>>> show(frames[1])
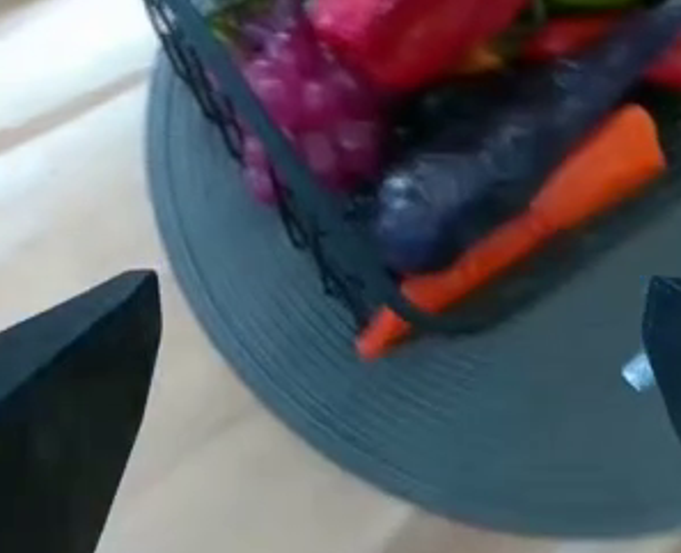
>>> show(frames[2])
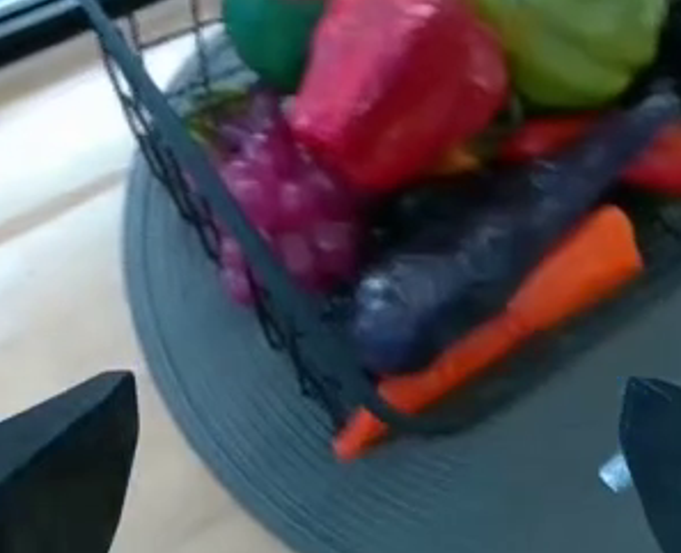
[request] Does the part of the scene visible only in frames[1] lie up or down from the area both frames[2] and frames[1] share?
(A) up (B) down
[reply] (B)
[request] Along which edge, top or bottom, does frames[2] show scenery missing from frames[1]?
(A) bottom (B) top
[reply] (B)
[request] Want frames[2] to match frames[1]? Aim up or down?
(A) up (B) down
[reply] (B)
